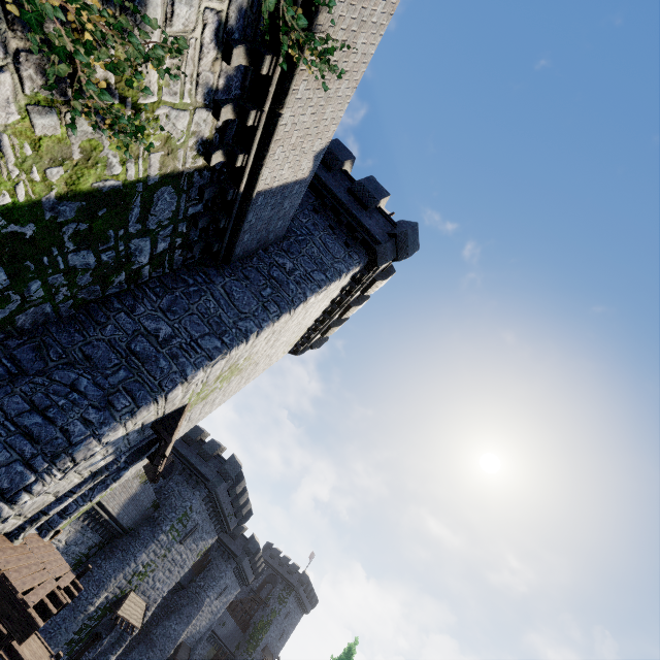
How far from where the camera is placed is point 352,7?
608 cm

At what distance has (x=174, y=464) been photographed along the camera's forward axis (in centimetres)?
3062

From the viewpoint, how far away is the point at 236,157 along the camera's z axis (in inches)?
289

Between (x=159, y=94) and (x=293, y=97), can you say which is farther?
(x=293, y=97)

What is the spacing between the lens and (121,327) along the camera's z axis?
846 centimetres

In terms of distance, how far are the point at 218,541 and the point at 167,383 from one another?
1765 inches

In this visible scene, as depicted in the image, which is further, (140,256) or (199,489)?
(199,489)

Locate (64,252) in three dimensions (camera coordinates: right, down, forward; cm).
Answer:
(-521, -153, 648)

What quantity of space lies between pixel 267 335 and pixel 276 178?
510 cm

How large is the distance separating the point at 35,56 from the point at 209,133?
10.1 ft

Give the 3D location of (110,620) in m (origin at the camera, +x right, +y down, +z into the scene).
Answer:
(-17.45, 23.12, 26.28)

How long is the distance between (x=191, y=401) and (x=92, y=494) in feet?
16.2

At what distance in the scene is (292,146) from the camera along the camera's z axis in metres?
8.22

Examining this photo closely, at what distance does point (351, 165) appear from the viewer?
1633 cm

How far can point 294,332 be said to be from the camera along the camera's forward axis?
1592 cm

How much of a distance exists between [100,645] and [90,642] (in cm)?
82

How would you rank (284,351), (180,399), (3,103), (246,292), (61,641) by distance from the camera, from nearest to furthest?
(3,103) < (180,399) < (246,292) < (284,351) < (61,641)

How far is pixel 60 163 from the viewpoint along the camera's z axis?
5105mm

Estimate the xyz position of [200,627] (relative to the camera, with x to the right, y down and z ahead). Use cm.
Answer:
(-1614, 3710, 4116)

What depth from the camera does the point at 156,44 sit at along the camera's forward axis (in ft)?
14.4

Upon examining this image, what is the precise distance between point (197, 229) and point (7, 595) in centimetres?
853

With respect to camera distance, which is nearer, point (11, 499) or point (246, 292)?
point (11, 499)

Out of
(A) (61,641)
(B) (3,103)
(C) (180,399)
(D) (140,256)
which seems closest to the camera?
(B) (3,103)
